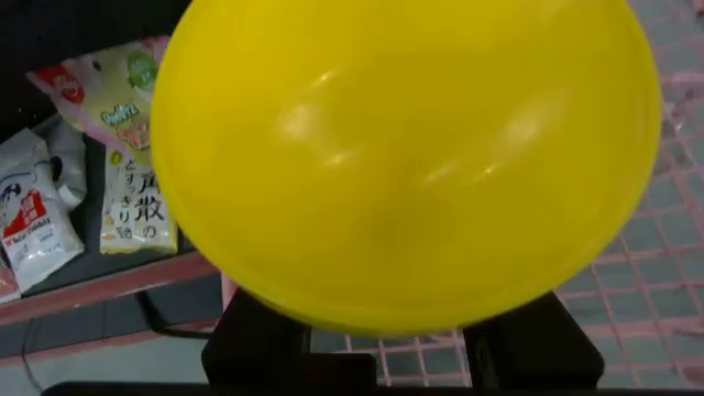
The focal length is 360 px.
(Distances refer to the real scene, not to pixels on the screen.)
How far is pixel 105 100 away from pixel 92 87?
14 mm

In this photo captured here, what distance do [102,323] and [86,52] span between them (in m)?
0.953

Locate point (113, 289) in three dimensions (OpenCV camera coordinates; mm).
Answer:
(-339, 130, 525)

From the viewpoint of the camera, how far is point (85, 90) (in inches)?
12.90

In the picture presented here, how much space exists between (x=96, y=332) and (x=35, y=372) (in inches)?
13.78

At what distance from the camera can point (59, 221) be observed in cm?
51.6

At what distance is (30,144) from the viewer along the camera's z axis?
539mm

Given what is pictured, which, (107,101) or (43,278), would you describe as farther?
(43,278)

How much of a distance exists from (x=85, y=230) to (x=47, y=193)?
71 mm

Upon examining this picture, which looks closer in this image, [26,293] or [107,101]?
[107,101]

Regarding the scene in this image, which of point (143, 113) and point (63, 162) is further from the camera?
point (63, 162)

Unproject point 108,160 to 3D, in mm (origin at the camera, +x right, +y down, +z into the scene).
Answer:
(-335, -56, 507)

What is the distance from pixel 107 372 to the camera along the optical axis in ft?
3.461

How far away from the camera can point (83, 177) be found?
0.553 metres

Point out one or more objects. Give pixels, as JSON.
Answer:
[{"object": "yellow lid", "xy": [407, 154]}]

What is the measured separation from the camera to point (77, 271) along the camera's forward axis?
51.7 cm

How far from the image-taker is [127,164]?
1.623 ft

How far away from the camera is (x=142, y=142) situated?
369 mm
